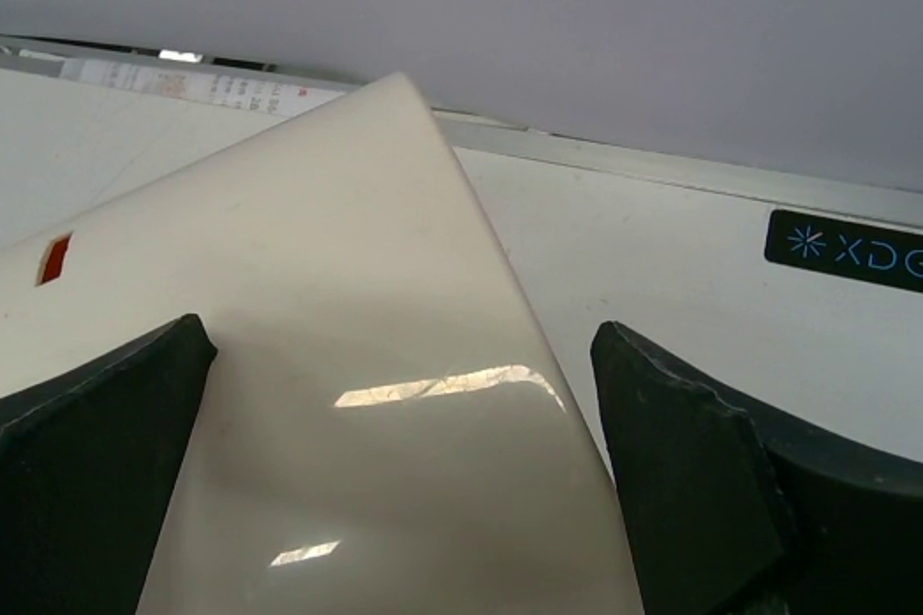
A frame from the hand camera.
(1) Would moving the gripper 0.095 m in its pointing direction leave it still before the label at <841, 249>? True or false?
Solution: true
(2) For alignment with the label at <841, 249>, what lateral step should the arm take (metres)?
Solution: right by 0.235
